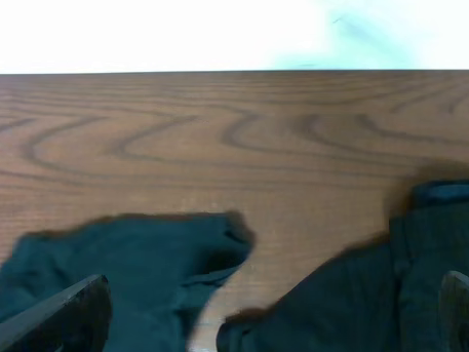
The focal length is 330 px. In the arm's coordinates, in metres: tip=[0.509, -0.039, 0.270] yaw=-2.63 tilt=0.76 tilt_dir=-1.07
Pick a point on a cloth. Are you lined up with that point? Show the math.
Cloth: at (166, 261)
Spot straight below the gripper: (269, 294)
Error right in the picture ≈ -0.113 m
Error up in the picture ≈ 0.035 m
Picture right, in the arm's axes = (cos(yaw), sin(yaw)) = (cos(-2.63), sin(-2.63)) = (-0.872, -0.490)
Picture up, in the arm's axes = (-sin(yaw), cos(yaw)) = (0.490, -0.872)
Move = error right × picture right + error up × picture up = -0.113 × (-0.872, -0.490) + 0.035 × (0.490, -0.872) = (0.116, 0.025) m
Target = tip + move = (0.509, -0.039) + (0.116, 0.025) = (0.625, -0.014) m
Distance to move = √(0.116² + 0.025²) = 0.119 m
Lined up (within 0.02 m)? 0.119 ≥ 0.02, so no
